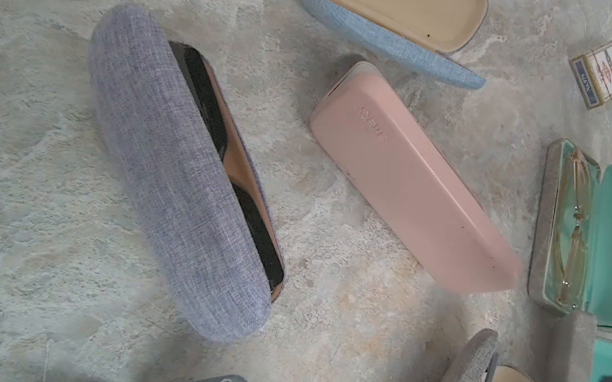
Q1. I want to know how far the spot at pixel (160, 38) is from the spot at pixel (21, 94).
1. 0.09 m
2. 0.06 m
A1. 1. 0.09 m

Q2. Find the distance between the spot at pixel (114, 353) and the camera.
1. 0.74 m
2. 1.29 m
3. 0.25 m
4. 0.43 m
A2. 3. 0.25 m

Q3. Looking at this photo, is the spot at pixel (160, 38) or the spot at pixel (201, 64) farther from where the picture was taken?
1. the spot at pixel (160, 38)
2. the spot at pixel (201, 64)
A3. 2. the spot at pixel (201, 64)

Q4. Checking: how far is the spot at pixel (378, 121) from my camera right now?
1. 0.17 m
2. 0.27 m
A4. 2. 0.27 m

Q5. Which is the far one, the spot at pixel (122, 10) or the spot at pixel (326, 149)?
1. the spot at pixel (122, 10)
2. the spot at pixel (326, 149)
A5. 2. the spot at pixel (326, 149)

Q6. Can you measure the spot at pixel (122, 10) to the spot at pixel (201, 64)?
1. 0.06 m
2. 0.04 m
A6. 1. 0.06 m

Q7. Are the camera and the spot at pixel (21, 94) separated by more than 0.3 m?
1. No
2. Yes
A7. 1. No

